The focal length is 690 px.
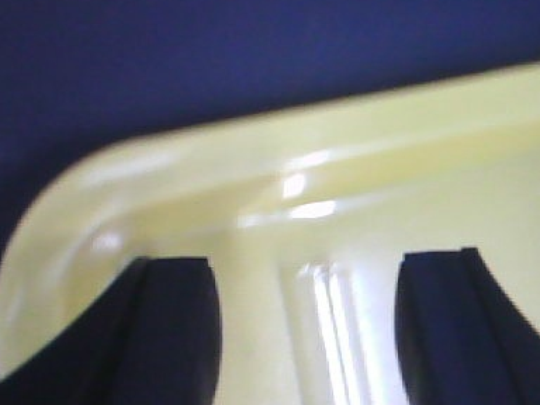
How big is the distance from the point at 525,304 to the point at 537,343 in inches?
6.28

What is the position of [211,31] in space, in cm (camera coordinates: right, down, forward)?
(-1.8, -5.2, 21.0)

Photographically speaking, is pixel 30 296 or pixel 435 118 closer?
pixel 30 296

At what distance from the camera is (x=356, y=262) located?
8.63 inches

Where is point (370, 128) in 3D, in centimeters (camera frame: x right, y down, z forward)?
(2.8, -2.0, 18.7)

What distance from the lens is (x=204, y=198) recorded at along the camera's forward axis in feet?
0.59

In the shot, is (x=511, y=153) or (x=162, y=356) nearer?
(x=162, y=356)

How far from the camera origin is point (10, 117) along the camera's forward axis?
0.646 ft

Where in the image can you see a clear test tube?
(346,384)

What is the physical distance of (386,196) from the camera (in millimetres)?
221

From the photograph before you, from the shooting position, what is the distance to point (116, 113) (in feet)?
0.67

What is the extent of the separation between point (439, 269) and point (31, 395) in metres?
0.06

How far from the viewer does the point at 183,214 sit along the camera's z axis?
18.7 centimetres

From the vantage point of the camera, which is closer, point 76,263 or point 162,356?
point 162,356

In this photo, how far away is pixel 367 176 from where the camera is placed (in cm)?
20.3

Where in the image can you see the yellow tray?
[298, 138]

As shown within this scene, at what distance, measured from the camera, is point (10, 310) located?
0.17 m

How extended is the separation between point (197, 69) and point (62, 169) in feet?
0.16
